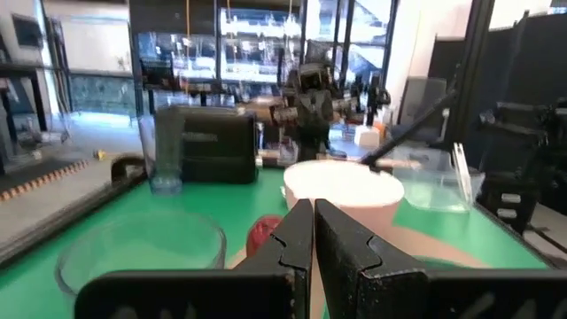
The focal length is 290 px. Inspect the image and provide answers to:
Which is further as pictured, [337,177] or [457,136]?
[457,136]

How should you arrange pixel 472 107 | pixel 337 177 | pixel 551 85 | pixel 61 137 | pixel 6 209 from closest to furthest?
pixel 337 177, pixel 472 107, pixel 6 209, pixel 551 85, pixel 61 137

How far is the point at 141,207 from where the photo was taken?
51.8 cm

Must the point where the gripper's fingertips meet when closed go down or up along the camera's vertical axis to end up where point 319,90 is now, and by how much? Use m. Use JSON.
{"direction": "up", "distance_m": 0.165}

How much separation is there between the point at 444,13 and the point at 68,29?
17.950ft

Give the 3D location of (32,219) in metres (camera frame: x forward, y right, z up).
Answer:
(2.055, -1.839, -0.411)

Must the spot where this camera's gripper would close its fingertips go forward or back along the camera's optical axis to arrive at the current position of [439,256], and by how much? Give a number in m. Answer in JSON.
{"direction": "forward", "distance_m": 0.319}

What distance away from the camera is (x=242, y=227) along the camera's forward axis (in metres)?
0.479

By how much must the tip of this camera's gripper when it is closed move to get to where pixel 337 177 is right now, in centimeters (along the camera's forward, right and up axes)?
(42.2, 8.5, -0.9)

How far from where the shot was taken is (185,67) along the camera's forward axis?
429.0 cm

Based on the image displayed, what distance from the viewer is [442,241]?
1.534 feet

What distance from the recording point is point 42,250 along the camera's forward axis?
1.262 ft

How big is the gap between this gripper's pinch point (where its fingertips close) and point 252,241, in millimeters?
226

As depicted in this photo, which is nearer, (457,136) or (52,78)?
(457,136)

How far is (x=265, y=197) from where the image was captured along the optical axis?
60.0cm

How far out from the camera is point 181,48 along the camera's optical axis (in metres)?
4.261

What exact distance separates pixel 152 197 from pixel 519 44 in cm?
364.7

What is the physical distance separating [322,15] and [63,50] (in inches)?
152.72

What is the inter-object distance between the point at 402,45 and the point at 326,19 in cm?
118.3

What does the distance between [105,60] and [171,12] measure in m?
1.253

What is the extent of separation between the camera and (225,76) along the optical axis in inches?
169.53

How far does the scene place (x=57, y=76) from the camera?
169.36 inches

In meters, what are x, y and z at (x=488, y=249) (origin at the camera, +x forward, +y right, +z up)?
(0.457, 0.325, -0.140)

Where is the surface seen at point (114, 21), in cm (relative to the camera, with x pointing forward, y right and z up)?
(417.7, -252.6, 207.0)

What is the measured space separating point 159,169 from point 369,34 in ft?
14.246

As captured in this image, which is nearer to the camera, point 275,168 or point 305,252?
point 305,252

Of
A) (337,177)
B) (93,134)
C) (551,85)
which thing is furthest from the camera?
(93,134)
